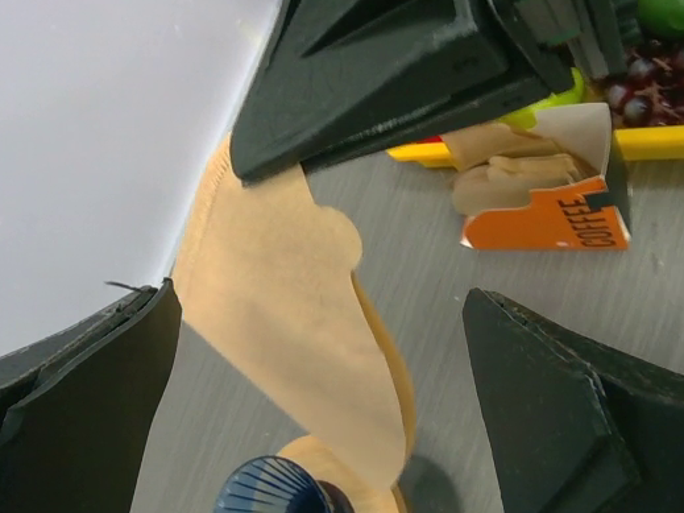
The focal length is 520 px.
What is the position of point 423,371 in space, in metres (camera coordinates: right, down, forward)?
(0.075, 0.105, 0.479)

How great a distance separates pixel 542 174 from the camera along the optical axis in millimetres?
349

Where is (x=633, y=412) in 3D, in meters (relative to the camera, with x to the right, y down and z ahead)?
(0.041, 0.022, 0.073)

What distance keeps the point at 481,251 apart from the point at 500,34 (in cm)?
40.0

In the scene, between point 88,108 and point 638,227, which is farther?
point 88,108

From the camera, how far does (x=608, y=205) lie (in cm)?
34.3

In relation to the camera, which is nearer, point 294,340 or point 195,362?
point 294,340

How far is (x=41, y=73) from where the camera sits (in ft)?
1.839

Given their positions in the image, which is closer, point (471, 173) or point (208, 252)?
point (208, 252)

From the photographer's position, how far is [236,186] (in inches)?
5.80

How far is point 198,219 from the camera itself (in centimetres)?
16.5

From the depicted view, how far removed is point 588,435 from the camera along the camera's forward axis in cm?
8.5

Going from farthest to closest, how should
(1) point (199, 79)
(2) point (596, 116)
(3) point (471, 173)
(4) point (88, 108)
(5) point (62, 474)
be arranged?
1. (1) point (199, 79)
2. (4) point (88, 108)
3. (3) point (471, 173)
4. (2) point (596, 116)
5. (5) point (62, 474)

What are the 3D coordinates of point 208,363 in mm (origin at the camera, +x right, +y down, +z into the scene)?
(-162, 129, 631)

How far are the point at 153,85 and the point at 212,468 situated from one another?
18.85 inches

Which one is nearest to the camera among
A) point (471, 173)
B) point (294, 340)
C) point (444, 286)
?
point (294, 340)

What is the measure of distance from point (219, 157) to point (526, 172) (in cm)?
26.4

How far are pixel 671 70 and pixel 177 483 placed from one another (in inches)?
25.10

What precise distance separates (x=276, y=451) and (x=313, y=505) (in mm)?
198

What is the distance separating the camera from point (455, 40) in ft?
0.293

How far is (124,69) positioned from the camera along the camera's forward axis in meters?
0.629

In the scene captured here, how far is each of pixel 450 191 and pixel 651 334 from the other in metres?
0.215

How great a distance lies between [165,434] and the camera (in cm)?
63.8
